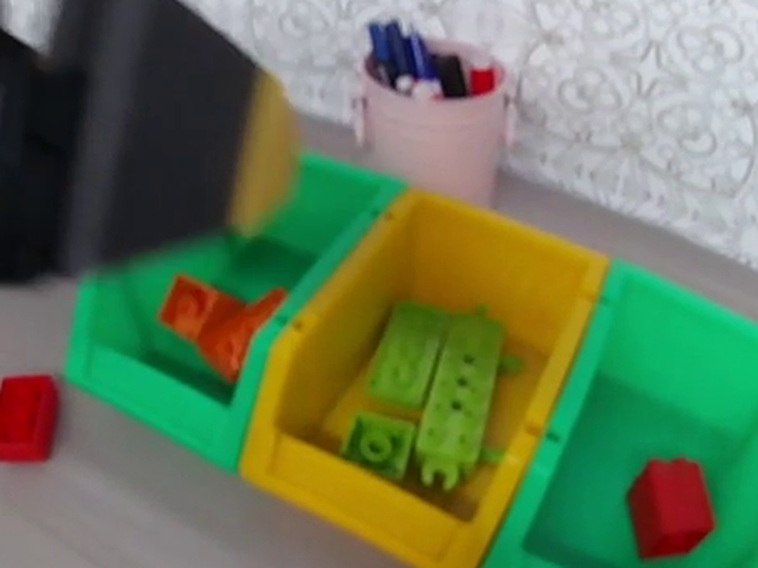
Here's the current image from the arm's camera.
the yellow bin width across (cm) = 12.2
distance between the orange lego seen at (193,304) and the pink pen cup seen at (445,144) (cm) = 17.5
